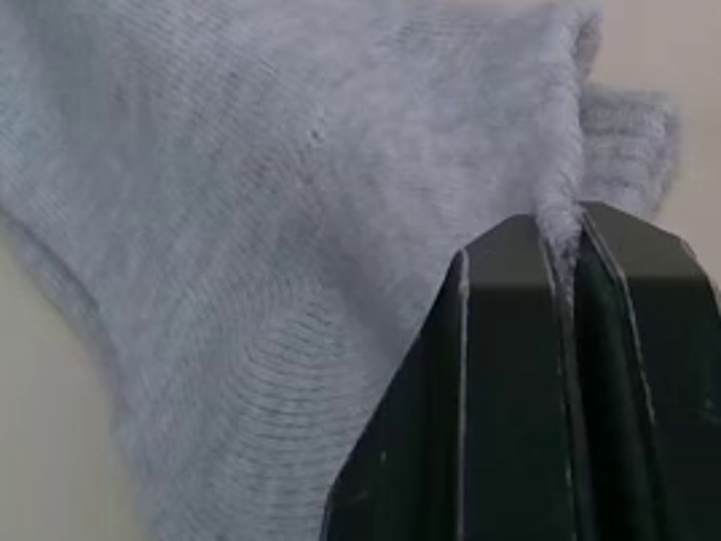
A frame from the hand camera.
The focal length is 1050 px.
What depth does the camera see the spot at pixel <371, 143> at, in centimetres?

Depth: 12.3 cm.

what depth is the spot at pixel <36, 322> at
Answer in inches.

Its depth is about 7.2 in.

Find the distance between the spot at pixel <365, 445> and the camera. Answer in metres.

Its depth is about 0.070 m.

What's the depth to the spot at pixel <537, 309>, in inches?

I'd estimate 2.9 in.

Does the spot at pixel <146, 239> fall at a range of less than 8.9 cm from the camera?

Nope.

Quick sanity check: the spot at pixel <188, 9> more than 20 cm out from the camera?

Nope.

